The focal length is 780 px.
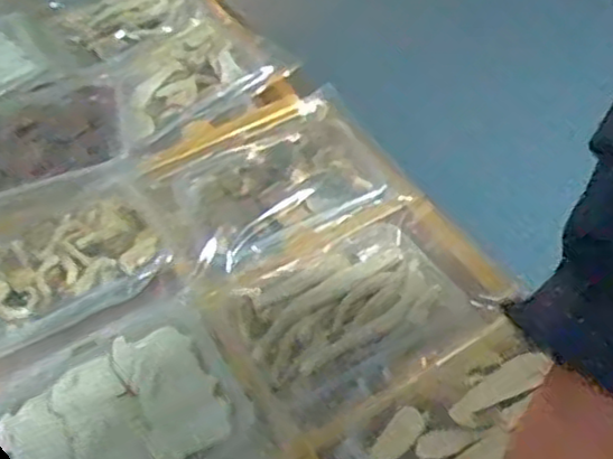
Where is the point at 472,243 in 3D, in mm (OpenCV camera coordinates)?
(122, 10, 571)

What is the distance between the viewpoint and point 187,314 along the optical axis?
56.3cm

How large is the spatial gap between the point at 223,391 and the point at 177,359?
0.041 metres

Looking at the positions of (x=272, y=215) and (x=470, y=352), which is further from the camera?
(x=272, y=215)

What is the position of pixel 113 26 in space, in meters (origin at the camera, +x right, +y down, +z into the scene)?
(-0.202, -0.213, 0.816)

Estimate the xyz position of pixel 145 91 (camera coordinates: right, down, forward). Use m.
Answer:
(-0.152, -0.130, 0.731)

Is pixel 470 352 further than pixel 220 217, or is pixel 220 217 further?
pixel 220 217

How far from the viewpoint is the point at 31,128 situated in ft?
2.320

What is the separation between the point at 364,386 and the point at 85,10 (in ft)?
1.809

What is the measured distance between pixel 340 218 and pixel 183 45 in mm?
268

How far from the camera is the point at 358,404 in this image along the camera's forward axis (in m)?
0.505

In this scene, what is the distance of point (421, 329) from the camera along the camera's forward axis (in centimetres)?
53.7

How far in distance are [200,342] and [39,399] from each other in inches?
4.49

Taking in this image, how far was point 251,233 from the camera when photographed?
60.9 centimetres

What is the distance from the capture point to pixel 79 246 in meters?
0.610

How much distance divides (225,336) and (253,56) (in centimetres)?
31.6

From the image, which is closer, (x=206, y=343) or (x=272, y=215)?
(x=206, y=343)

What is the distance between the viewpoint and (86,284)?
0.588 m

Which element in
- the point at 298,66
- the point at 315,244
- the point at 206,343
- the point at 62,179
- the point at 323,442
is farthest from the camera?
the point at 298,66

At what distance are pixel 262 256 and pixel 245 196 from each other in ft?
0.204

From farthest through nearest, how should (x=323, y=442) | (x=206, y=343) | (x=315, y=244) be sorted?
1. (x=315, y=244)
2. (x=206, y=343)
3. (x=323, y=442)

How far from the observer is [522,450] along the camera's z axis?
46.3 cm

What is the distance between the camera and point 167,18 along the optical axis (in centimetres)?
80.7
